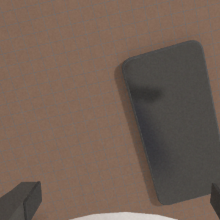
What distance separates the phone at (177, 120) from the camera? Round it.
Approx. 21 cm

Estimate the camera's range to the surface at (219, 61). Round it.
Approx. 20 cm

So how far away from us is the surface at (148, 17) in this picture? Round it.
Approx. 20 cm

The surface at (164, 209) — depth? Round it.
Approx. 24 cm

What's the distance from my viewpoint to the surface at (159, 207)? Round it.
Approx. 24 cm

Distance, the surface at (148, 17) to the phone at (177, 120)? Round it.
Approx. 9 cm

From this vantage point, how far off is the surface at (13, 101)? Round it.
Approx. 22 cm

